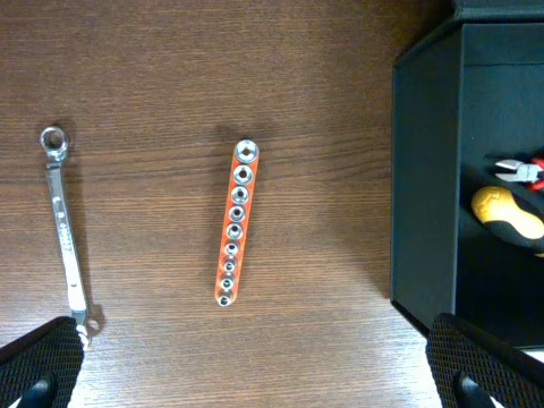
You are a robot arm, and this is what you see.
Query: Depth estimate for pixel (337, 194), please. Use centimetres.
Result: 27.8cm
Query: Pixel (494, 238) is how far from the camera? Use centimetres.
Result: 28.6cm
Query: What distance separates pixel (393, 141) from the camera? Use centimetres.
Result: 27.5cm
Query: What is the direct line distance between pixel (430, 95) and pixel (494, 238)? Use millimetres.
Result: 132mm
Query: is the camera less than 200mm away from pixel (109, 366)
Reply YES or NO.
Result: NO
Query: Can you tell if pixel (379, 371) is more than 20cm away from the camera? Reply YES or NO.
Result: YES
